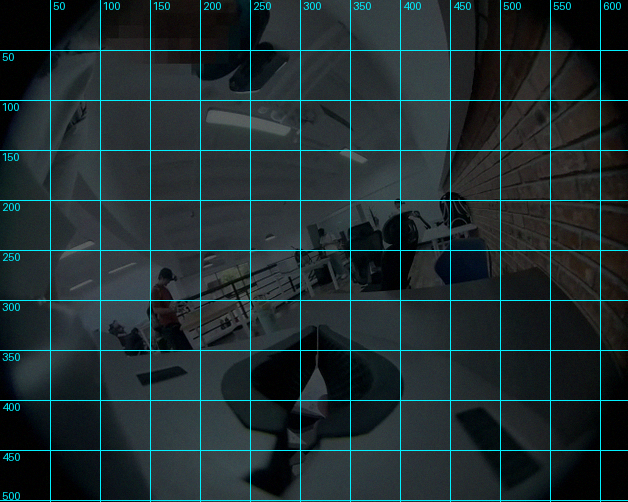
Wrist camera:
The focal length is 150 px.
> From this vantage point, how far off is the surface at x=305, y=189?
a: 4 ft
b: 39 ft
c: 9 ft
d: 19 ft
d
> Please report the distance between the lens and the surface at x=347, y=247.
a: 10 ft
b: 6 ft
b
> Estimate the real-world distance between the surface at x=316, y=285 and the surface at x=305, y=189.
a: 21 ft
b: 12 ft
b
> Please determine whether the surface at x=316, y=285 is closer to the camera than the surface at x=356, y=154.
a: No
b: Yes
a
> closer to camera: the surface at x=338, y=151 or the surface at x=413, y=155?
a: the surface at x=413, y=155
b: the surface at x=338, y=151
b
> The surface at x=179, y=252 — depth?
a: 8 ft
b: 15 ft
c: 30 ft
b
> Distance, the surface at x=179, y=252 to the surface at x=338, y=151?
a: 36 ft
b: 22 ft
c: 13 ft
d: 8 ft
b
